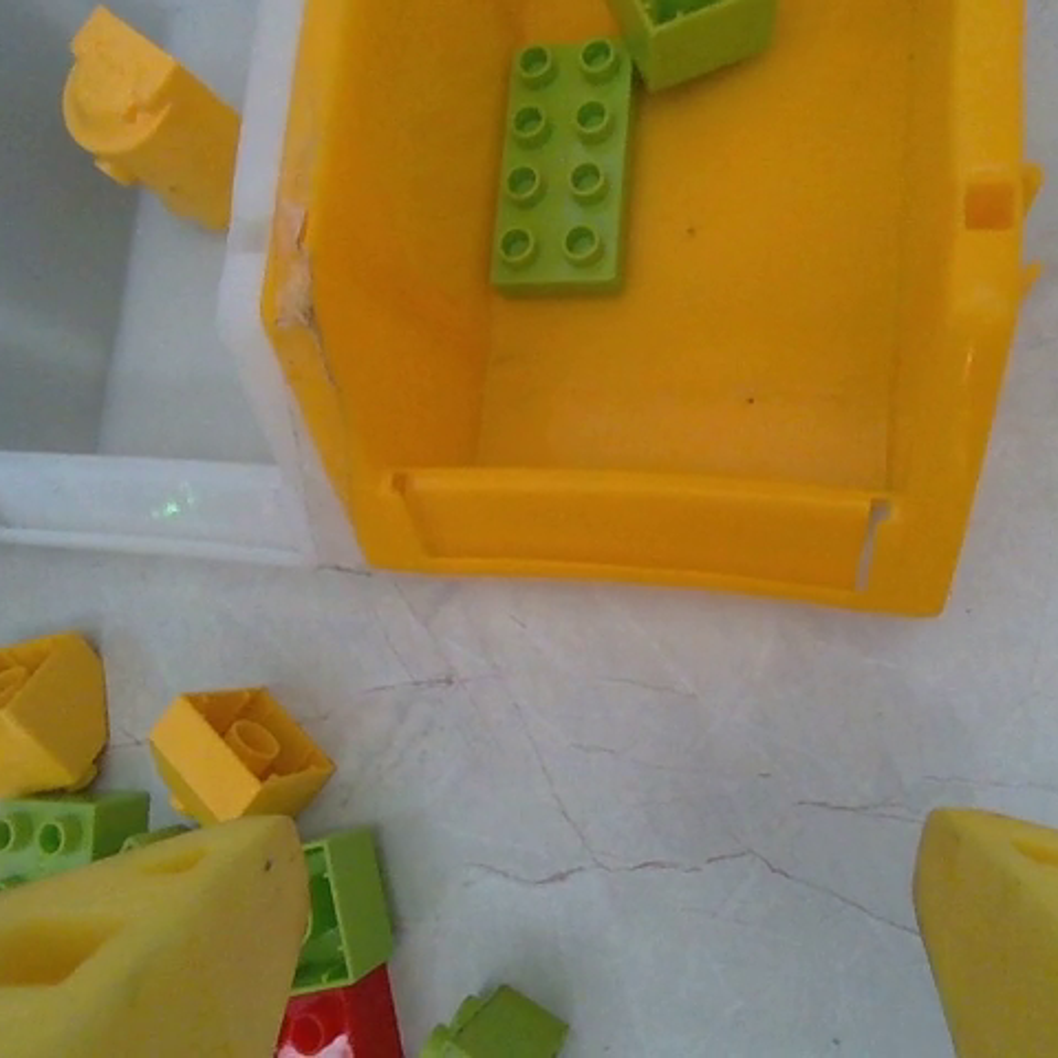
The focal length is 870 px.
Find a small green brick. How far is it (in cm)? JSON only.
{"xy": [556, 243], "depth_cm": 20.9}
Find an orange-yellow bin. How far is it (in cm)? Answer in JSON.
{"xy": [763, 419], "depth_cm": 20.2}
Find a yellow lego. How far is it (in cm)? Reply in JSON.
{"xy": [155, 131], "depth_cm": 20.7}
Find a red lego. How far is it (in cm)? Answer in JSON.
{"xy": [336, 1023], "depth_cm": 19.3}
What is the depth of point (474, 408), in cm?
21.6
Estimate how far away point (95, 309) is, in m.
0.248
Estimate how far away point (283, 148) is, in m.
0.153
